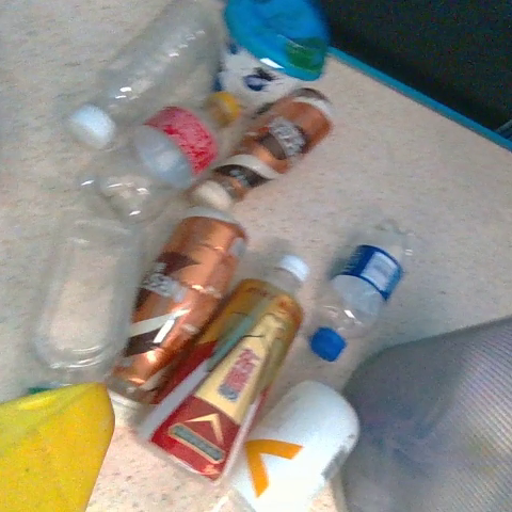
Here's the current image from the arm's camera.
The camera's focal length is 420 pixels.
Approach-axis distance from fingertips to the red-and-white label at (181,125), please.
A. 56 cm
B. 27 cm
B.
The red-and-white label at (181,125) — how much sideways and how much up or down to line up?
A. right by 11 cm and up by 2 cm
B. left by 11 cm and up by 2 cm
B.
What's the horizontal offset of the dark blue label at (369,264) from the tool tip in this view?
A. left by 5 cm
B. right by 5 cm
B.
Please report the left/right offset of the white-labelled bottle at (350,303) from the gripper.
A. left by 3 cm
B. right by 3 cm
B.
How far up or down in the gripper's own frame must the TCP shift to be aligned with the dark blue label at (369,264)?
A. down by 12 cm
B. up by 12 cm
A.
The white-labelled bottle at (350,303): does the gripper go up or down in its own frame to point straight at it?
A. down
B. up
A.
